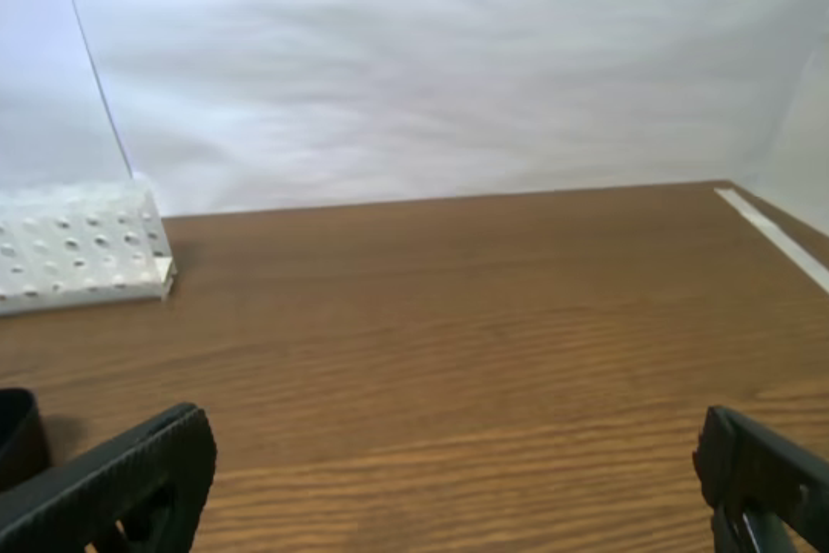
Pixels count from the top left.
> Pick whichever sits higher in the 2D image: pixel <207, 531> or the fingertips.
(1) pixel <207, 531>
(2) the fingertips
(2) the fingertips
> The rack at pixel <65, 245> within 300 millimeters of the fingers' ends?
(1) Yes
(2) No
(2) No
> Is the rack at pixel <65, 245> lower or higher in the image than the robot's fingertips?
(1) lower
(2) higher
(2) higher
